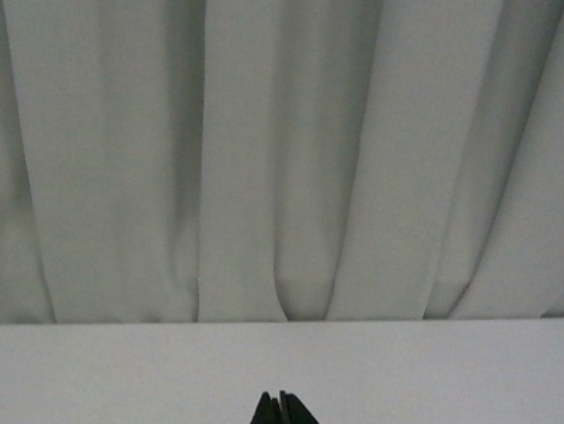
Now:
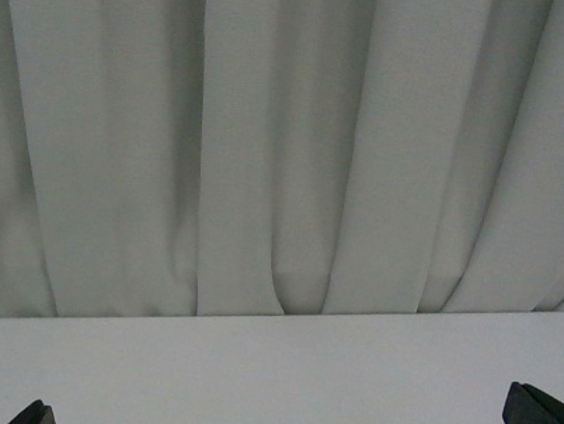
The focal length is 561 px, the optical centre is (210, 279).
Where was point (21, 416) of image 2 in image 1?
on the gripper
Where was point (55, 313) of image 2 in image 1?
[53, 319]
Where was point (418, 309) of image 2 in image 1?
[424, 316]
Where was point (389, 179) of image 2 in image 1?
[395, 183]
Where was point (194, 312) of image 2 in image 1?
[195, 318]
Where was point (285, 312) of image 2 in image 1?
[288, 318]
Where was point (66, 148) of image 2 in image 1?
[63, 152]
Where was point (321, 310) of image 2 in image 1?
[325, 317]
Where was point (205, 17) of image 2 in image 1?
[205, 18]
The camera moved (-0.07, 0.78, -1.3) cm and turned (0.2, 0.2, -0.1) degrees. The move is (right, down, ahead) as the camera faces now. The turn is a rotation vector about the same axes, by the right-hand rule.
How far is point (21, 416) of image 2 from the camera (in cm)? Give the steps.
Same point in image 1: it moves with the camera, so can't triangulate
Depth by eye ≈ 9.2 cm
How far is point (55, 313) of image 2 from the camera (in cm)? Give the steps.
Same point in image 1: (53, 319)
Lens distortion: small
Corrected for the turn = (53, 319) rotated by (-0.2, -0.2, 0.1) degrees = (51, 321)
Parallax in y = 321 - 313 = 8 px, too small to triangulate
Depth by eye ≈ 59.7 cm
